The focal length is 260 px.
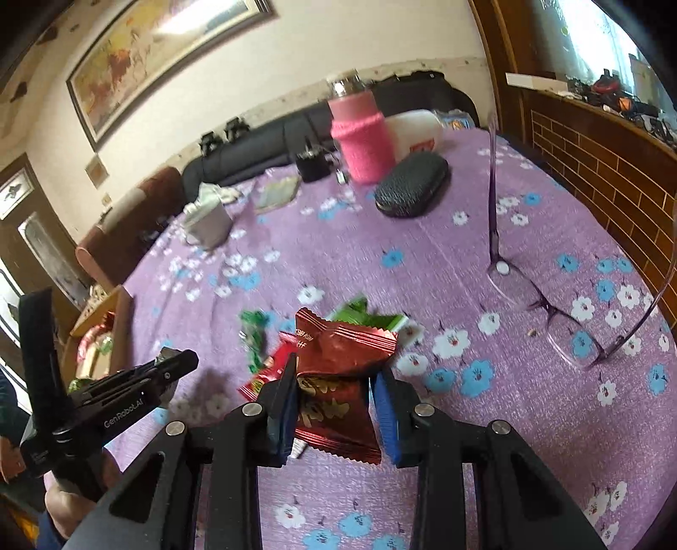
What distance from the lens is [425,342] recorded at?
177 mm

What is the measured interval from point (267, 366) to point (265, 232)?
0.803 feet

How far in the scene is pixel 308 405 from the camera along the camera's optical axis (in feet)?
0.318

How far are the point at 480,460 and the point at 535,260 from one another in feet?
0.676

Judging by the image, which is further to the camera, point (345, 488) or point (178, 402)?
point (178, 402)

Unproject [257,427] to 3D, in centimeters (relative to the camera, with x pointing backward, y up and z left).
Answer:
(-7.1, -4.2, 2.4)

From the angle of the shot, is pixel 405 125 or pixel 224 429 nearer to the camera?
pixel 224 429

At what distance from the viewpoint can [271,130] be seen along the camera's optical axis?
126.1 centimetres

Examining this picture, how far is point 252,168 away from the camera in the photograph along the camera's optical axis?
136.5cm

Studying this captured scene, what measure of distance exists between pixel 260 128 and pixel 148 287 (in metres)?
1.328

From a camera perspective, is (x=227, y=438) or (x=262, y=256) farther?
(x=262, y=256)

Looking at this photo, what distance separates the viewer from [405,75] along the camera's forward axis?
109.7 centimetres

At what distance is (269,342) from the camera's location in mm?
230

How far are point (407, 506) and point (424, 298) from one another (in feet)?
0.512

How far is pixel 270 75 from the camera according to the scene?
1.163 meters

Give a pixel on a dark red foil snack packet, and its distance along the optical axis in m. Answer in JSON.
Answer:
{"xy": [339, 368], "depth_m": 0.099}

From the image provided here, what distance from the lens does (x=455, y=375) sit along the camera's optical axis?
0.502 feet

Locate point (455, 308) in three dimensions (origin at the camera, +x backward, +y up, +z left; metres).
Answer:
(-0.188, -0.013, -0.095)
